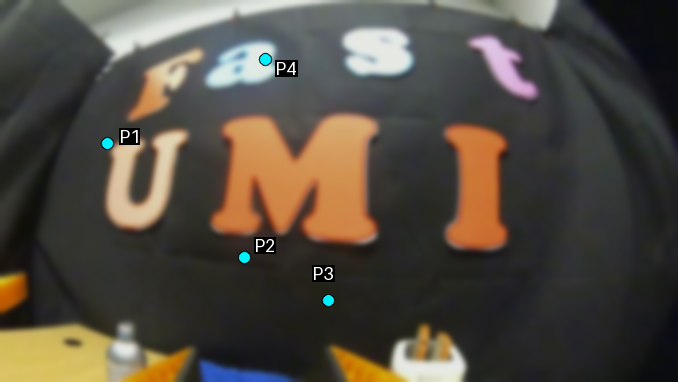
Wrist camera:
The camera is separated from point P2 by 577 millimeters.
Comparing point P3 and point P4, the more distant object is point P4.
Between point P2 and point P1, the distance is 694 millimeters.
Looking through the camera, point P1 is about 721 millimeters away.
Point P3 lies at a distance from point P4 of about 776 millimeters.
